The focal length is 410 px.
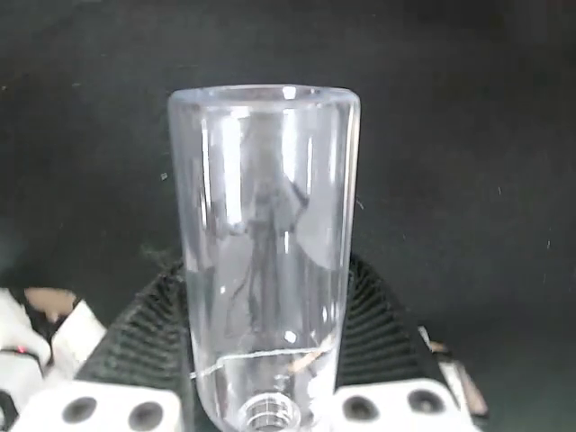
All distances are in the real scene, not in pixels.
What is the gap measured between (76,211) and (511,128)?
0.23 metres

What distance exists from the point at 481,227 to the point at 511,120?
0.186ft

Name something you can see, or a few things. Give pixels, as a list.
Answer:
- clear plastic bottle (265, 244)

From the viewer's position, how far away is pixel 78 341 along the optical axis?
10.02 inches

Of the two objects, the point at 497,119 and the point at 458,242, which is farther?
the point at 458,242

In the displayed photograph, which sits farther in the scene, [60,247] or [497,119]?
[60,247]

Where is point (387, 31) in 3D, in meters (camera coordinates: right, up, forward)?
(0.046, 0.078, 0.178)

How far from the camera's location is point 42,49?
0.19 metres

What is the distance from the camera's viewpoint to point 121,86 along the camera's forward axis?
195 mm

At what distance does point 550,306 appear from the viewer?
237 millimetres

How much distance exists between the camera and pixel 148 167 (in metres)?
0.21

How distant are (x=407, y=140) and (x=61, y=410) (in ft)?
0.57

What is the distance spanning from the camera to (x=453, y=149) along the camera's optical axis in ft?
0.65

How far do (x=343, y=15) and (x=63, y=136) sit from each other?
0.15 meters

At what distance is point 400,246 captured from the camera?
0.735 feet

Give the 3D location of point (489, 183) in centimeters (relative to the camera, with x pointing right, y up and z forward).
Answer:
(10.3, 1.4, 20.5)

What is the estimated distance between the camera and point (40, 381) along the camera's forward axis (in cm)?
23.3
